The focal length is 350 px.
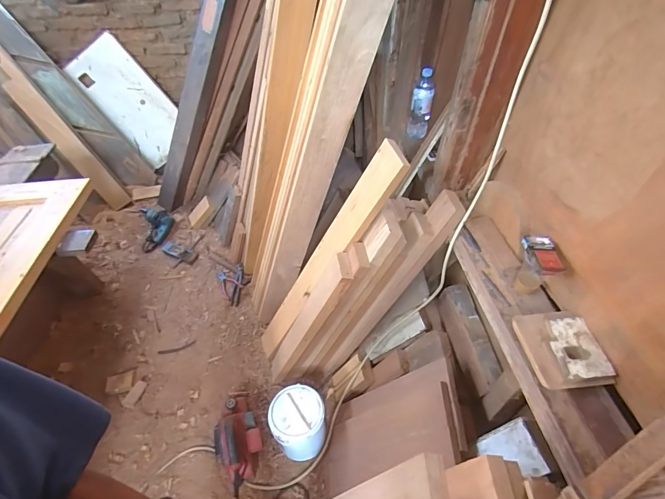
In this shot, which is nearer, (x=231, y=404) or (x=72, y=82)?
(x=231, y=404)

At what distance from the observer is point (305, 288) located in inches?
46.54

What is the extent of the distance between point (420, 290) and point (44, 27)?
6.370ft

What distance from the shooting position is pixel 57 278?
1.51 meters

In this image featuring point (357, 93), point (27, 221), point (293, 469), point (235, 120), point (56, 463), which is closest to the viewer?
point (56, 463)

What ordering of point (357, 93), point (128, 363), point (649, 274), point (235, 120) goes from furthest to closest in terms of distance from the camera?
point (235, 120)
point (128, 363)
point (357, 93)
point (649, 274)

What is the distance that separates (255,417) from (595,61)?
1371 millimetres

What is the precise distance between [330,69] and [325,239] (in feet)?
1.55

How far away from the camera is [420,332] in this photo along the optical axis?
1177mm

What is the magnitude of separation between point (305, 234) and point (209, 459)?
2.745 ft

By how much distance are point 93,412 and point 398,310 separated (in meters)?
0.93

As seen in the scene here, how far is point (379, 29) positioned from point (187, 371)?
137.2cm

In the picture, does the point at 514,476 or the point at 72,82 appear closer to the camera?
the point at 514,476

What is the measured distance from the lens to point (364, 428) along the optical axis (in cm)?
111.7

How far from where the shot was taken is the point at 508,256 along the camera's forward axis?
0.83 metres

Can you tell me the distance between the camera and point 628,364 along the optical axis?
1.935ft

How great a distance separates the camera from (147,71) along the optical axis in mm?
1800

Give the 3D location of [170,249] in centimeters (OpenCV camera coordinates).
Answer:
(-82.9, 0.1, 179.1)

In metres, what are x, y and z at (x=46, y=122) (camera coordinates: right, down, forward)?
(-1.342, -0.595, 1.648)

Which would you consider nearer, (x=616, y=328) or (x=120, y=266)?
(x=616, y=328)

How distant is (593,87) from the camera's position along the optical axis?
0.63 metres

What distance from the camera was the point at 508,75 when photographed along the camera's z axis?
0.80 metres

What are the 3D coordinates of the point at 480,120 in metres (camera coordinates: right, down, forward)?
(0.368, -0.320, 0.871)
